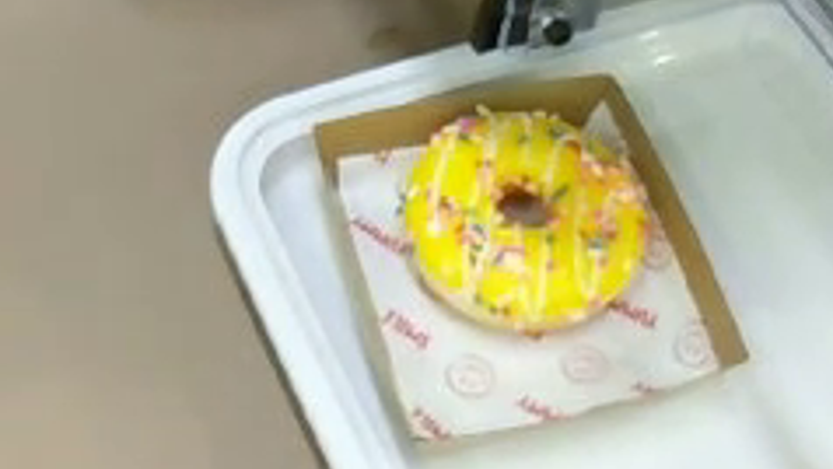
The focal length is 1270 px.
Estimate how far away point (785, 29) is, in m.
0.582
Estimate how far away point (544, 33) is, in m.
0.509
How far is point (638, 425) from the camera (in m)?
0.466
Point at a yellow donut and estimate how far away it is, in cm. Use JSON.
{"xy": [526, 215], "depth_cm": 47.8}
